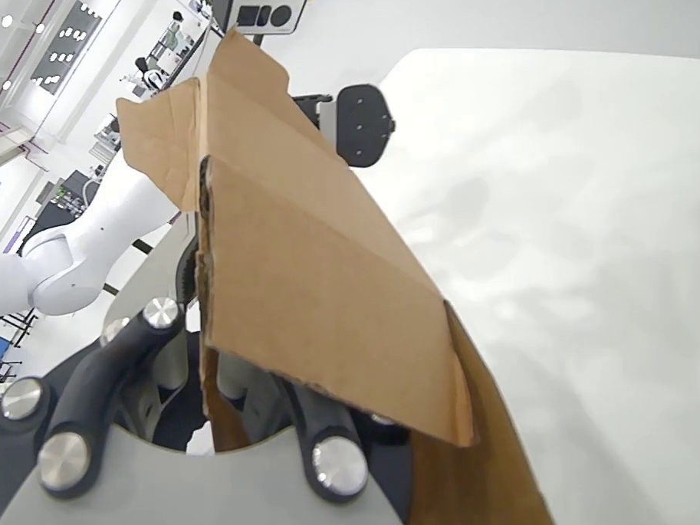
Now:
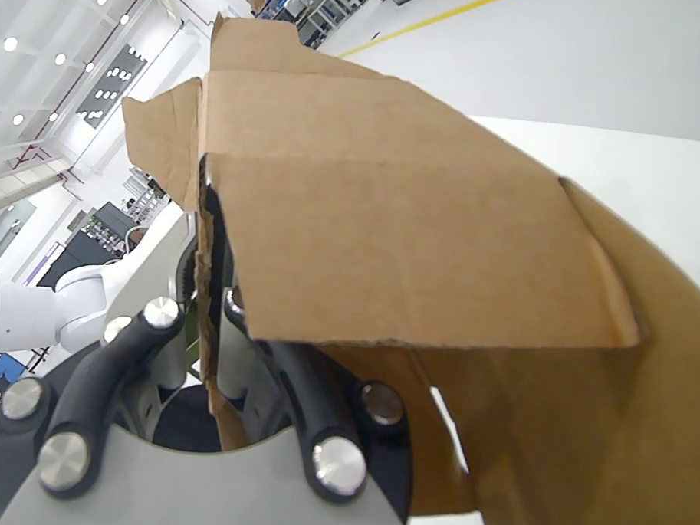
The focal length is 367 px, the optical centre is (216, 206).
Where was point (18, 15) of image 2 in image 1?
out of view
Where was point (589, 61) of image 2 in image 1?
out of view
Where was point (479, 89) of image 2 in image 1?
[439, 29]
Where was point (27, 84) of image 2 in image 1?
out of view
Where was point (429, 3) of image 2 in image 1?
out of view
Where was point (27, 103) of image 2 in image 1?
out of view
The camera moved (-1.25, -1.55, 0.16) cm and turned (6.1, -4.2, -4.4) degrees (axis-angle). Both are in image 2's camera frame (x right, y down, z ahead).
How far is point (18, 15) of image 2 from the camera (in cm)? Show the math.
Same point in image 1: out of view, so can't triangulate
Depth by eye ≈ 485.6 cm
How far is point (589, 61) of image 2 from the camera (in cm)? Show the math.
Same point in image 1: out of view, so can't triangulate
Depth by eye ≈ 118.2 cm
